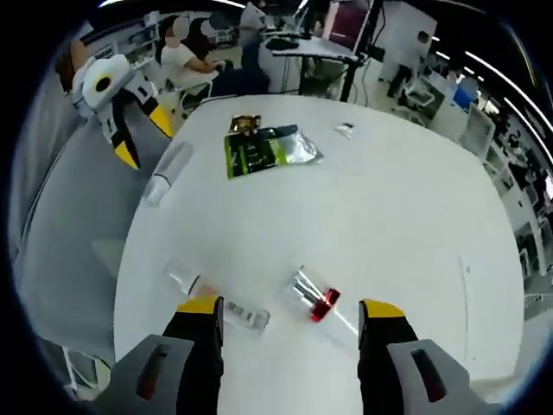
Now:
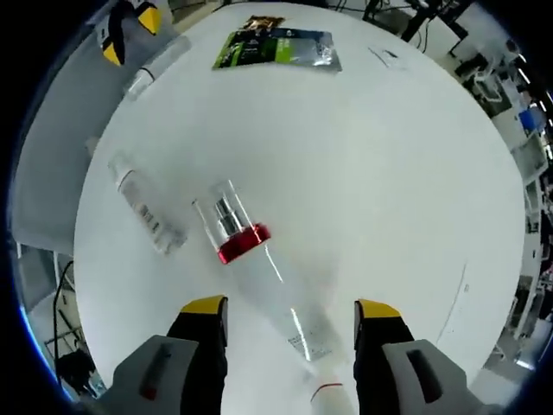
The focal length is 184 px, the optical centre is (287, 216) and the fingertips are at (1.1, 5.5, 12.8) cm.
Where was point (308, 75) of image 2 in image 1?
[304, 170]
